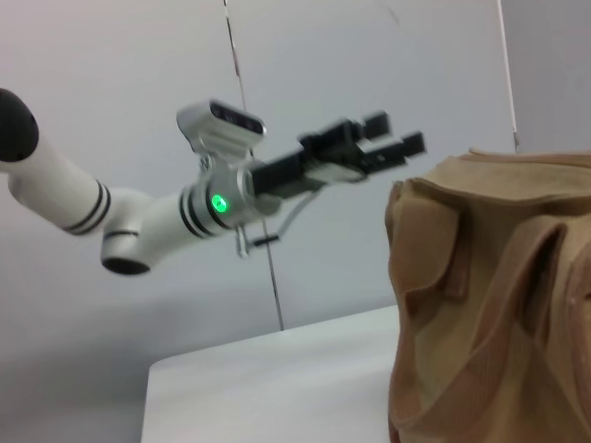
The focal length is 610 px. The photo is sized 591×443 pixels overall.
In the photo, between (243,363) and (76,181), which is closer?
(76,181)

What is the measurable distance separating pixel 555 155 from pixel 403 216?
11.2 centimetres

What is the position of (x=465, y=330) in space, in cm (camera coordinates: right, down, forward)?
(10.8, 6.9, 38.7)

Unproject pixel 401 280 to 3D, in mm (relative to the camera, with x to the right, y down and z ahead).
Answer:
(73, 41, 421)

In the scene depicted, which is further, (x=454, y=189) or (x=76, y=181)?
(x=76, y=181)

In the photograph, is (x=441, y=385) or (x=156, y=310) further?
(x=156, y=310)

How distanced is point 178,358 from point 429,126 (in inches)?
19.16

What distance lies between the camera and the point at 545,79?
2.781ft

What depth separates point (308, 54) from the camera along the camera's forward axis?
2.860 feet

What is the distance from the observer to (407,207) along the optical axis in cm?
42.2

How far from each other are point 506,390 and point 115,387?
0.639 metres

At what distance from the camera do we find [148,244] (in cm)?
63.7

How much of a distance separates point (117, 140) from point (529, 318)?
0.663 metres

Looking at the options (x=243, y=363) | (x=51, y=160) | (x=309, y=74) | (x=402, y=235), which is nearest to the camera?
(x=402, y=235)

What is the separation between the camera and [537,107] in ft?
2.867

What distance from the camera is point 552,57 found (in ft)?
2.714

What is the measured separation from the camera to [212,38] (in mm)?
850

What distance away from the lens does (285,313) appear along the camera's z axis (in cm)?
89.7

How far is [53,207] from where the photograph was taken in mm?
593

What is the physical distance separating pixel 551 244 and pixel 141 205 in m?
0.458

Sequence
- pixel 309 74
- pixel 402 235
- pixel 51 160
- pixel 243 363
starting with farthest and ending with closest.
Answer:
pixel 309 74
pixel 243 363
pixel 51 160
pixel 402 235

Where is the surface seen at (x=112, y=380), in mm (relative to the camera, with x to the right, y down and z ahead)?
(-247, 215, 845)

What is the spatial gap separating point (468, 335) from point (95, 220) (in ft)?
1.326
